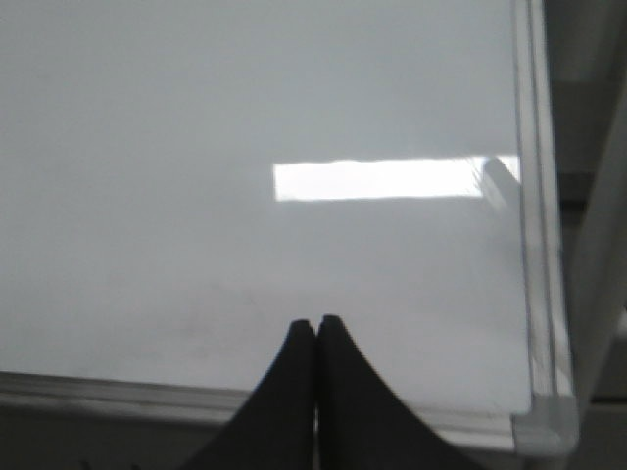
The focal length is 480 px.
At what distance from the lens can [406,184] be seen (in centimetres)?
29.0

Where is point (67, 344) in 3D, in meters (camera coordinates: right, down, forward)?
(-0.142, 0.067, 0.274)

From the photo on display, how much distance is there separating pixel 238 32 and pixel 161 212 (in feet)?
0.453

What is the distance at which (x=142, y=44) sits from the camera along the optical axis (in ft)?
1.112

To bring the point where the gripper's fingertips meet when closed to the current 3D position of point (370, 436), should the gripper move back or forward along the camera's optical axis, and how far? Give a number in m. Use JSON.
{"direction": "back", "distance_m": 0.049}

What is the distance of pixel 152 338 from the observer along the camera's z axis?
0.891ft

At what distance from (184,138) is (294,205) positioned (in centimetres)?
8.7

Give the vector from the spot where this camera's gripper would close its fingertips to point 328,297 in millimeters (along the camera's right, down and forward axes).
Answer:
(6, 9, 155)

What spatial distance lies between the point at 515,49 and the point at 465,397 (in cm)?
21.3

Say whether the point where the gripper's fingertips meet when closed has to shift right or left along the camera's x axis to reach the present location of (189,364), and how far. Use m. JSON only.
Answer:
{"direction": "left", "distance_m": 0.071}

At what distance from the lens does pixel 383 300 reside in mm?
269

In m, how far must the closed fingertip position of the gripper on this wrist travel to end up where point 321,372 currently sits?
0.025

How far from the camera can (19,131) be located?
32.4 cm

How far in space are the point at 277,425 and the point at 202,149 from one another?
0.259m

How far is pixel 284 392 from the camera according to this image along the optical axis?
8.2 centimetres

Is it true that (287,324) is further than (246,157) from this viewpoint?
No

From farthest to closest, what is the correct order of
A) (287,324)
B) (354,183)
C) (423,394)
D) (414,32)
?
(414,32)
(354,183)
(287,324)
(423,394)

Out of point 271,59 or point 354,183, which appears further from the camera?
point 271,59

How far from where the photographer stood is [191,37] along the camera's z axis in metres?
0.337

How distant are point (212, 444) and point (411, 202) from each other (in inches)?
9.21

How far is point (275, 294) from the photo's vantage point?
27.6 centimetres

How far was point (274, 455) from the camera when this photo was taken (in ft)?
0.210

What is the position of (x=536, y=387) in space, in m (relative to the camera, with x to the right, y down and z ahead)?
(0.110, 0.082, 0.244)

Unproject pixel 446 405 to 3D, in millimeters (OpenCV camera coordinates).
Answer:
(65, 92, 245)

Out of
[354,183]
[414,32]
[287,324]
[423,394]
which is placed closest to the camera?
[423,394]

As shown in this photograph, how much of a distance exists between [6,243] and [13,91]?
112 millimetres

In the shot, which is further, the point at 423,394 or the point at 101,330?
the point at 101,330
